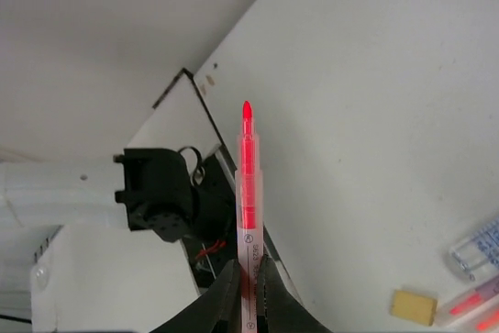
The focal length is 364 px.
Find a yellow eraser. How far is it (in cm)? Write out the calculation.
Location: (414, 306)
Endpoints: (390, 300), (434, 313)
Apparent size = sqrt((434 - 390)**2 + (313 - 300)**2) = 46 px
True size ~ 3.6 cm
Depth = focal length * true size / apparent size = 364 * 3.6 / 46 = 28.5 cm
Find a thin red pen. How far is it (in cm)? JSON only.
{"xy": [247, 182], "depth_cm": 13.5}
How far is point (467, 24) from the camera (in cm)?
33.2
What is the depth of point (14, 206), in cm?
32.7
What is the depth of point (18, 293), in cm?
95.1
